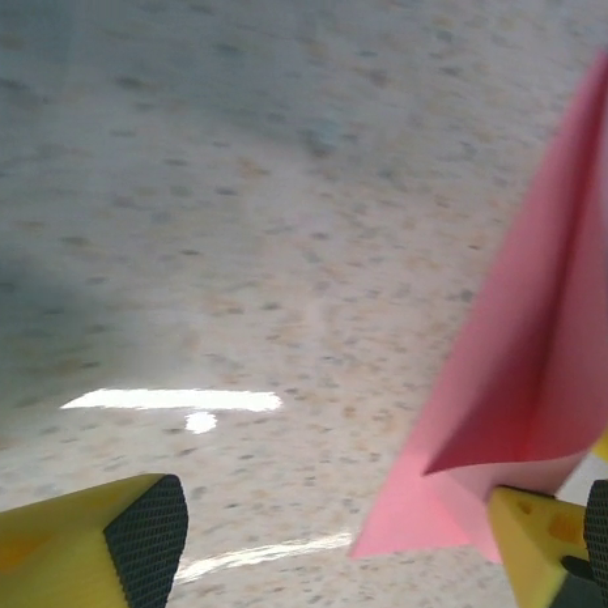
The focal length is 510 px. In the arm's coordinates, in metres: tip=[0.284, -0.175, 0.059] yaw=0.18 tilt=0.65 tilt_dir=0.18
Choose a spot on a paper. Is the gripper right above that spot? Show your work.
Paper: pixel (518, 408)
Going straight down, the gripper lands at: (265, 374)
Error right in the image ≈ 0.104 m
Error up in the image ≈ -0.058 m
Image right, in the arm's axes = (cos(yaw), sin(yaw)) = (cos(0.18), sin(0.18)) = (0.984, 0.179)
Image up, in the arm's axes = (-sin(yaw), cos(yaw)) = (-0.179, 0.984)
Move = error right × image right + error up × image up = 0.104 × (0.984, 0.179) + (-0.058) × (-0.179, 0.984) = (0.113, -0.038) m
Target = tip + move = (0.284, -0.175) + (0.113, -0.038) = (0.397, -0.213) m
Distance to move = √(0.113² + (-0.038)²) = 0.119 m
Lined up (within 0.02 m)? 0.119 ≥ 0.02, so no
